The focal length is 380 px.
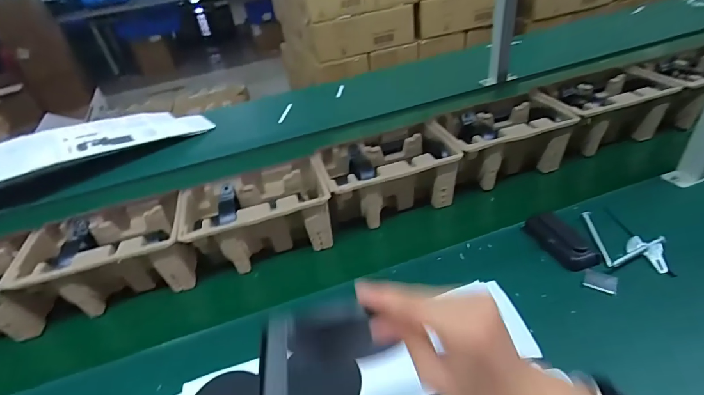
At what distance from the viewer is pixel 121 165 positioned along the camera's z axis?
1016 millimetres

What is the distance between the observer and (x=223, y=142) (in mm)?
1090

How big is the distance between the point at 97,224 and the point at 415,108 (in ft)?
2.706

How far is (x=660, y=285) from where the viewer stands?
508 mm

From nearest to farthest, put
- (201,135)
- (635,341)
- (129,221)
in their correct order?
(635,341) → (129,221) → (201,135)

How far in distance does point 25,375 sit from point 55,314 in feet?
0.314

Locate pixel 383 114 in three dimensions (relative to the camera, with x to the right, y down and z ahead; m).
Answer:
(0.090, -0.243, 1.092)

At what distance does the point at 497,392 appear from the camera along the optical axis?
0.240m

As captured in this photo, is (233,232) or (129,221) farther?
(129,221)

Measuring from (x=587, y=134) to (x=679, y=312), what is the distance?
13.41 inches

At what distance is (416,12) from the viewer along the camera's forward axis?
70.60 inches

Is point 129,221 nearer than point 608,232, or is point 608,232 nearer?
point 608,232

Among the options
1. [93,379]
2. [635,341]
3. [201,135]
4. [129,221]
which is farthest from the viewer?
[201,135]

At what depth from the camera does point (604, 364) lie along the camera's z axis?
57.6 cm

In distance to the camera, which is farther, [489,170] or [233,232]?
[489,170]

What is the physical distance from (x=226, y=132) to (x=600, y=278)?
96.1 cm

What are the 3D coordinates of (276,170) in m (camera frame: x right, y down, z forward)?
(-0.132, -0.048, 0.655)

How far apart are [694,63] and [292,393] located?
1.043m

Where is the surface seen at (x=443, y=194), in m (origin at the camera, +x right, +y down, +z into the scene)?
(0.160, -0.005, 0.652)

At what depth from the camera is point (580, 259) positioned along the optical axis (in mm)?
503

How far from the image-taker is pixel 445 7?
1.812 m

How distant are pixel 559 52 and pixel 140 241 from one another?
1193 mm

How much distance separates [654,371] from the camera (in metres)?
0.506
